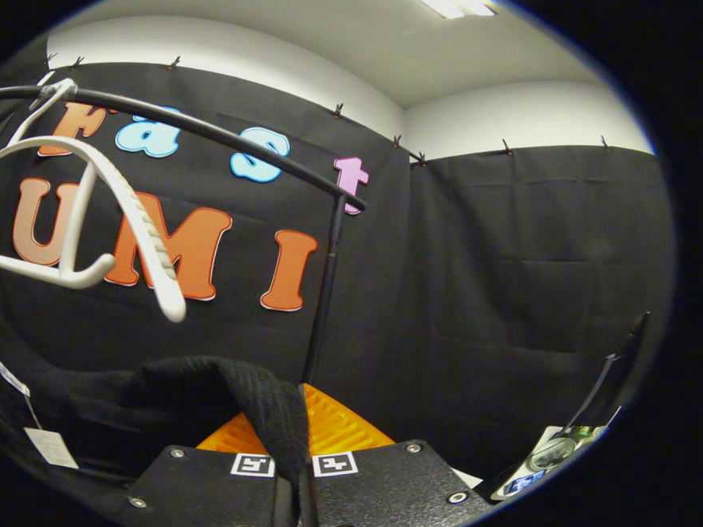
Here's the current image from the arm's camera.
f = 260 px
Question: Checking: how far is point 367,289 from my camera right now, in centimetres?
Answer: 114.7 centimetres, roughly.

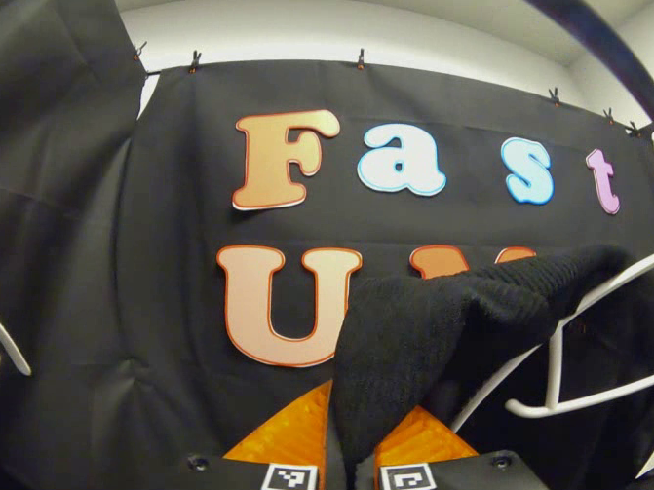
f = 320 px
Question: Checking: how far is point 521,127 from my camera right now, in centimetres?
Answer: 81.4 centimetres, roughly.

